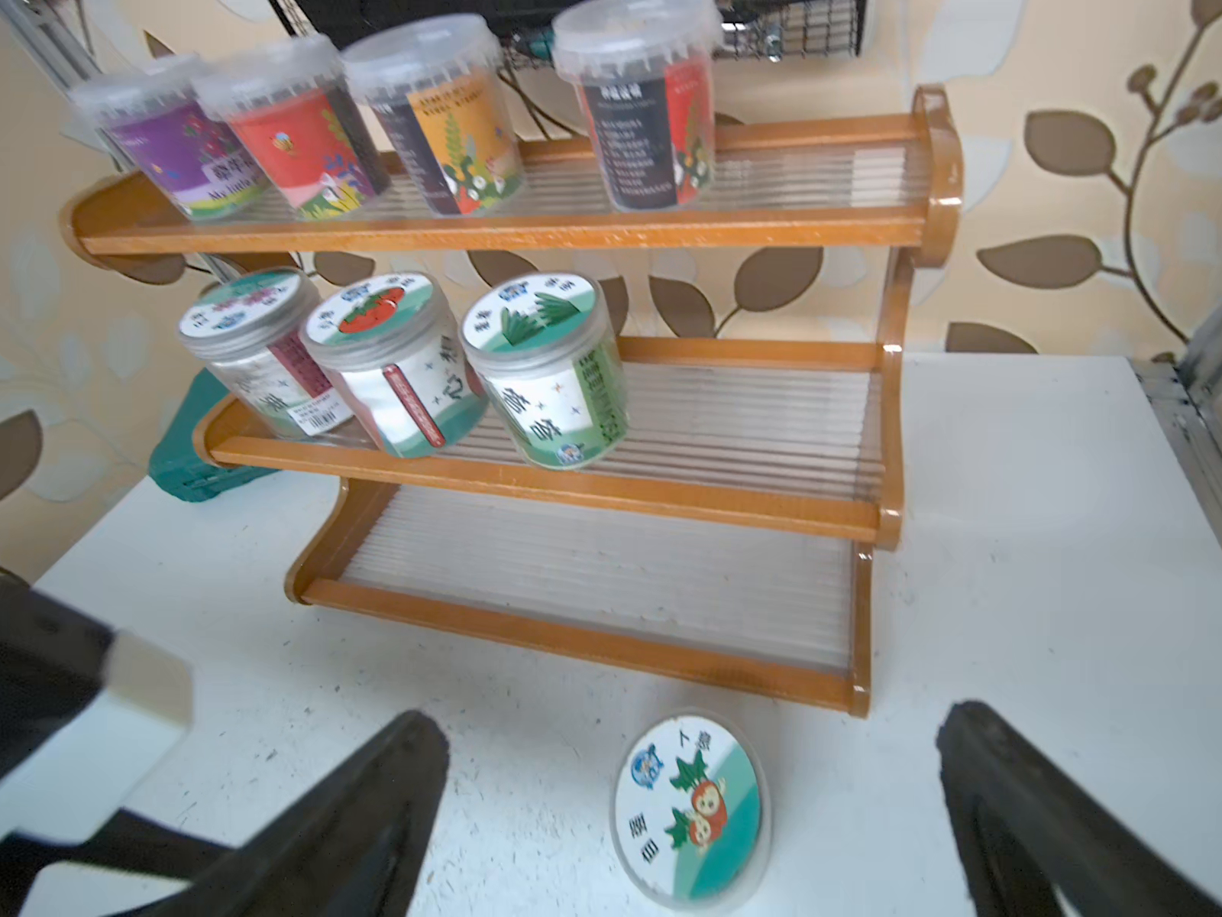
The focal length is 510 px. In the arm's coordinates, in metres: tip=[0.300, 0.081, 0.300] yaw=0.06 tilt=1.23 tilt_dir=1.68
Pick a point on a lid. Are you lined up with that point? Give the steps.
Lid: at (692, 811)
Spot straight below the gripper: (748, 884)
Gap right in the image ≈ -0.025 m
Gap up in the image ≈ 0.028 m
Image right, in the arm's axes = (cos(yaw), sin(yaw)) = (cos(0.06), sin(0.06)) = (0.998, 0.060)
Image up, in the arm's axes = (-sin(yaw), cos(yaw)) = (-0.060, 0.998)
Move = gap right × image right + gap up × image up = -0.025 × (0.998, 0.060) + 0.028 × (-0.060, 0.998) = (-0.027, 0.026) m
Goal = tip + move = (0.300, 0.081) + (-0.027, 0.026) = (0.273, 0.107) m
Distance to move = √((-0.027)² + 0.026²) = 0.037 m
Lined up (within 0.02 m)? 0.037 ≥ 0.02, so no
